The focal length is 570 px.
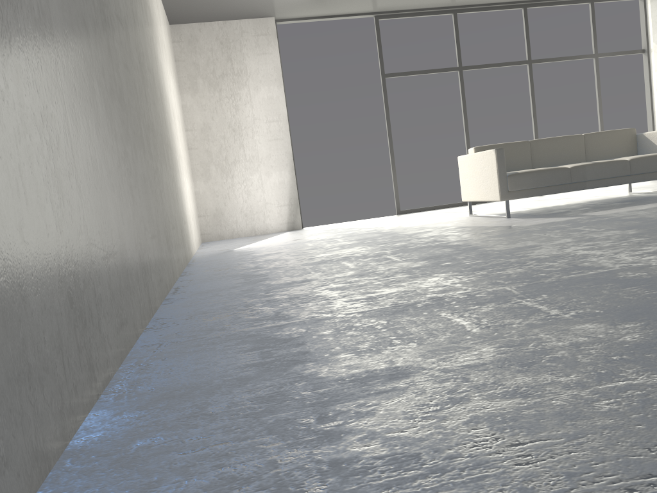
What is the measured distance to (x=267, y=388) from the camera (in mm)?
1283

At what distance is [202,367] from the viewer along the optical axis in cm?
151

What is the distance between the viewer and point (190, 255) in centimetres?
476

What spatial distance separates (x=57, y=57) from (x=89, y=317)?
656 mm

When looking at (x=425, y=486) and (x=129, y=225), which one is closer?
(x=425, y=486)

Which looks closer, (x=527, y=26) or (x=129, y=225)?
(x=129, y=225)

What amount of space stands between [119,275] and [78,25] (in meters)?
0.77

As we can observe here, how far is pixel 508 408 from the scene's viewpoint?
1.01 metres

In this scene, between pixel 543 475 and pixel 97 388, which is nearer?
pixel 543 475

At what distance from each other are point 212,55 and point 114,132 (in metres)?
4.86

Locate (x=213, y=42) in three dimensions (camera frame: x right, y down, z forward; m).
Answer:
(-1.32, -2.34, 6.55)

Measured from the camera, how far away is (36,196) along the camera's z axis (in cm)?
112

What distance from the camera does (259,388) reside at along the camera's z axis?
128cm

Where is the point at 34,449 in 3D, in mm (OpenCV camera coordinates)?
(-483, 334, 936)

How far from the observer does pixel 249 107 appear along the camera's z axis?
667 cm

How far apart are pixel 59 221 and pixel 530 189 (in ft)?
14.0

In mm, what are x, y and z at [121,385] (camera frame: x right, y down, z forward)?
(-525, 352, 1443)

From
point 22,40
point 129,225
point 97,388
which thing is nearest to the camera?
point 22,40

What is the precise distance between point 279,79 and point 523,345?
5.88 metres

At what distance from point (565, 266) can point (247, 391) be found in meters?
1.55

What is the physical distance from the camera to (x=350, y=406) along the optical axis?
1.11 meters

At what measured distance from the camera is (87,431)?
116 cm

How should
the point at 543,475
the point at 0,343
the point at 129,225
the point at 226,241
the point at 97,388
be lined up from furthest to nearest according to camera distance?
the point at 226,241 > the point at 129,225 > the point at 97,388 > the point at 0,343 > the point at 543,475
